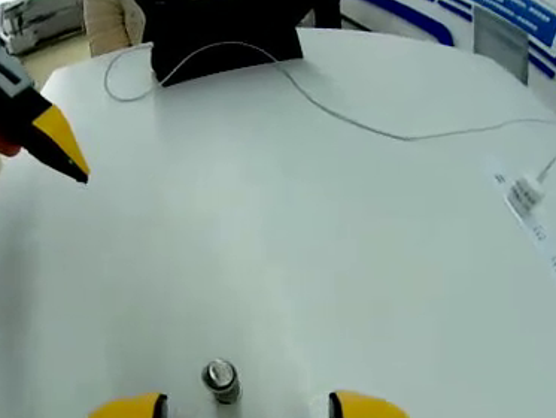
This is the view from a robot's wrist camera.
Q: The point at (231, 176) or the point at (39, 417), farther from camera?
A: point at (231, 176)
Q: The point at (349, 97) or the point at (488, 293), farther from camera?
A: point at (349, 97)
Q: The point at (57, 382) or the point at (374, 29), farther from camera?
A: point at (374, 29)
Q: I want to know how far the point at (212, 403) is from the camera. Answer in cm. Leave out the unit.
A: 15.4
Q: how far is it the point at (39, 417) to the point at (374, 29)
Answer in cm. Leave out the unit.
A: 352.0
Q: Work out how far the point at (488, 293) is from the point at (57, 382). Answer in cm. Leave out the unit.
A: 33.6
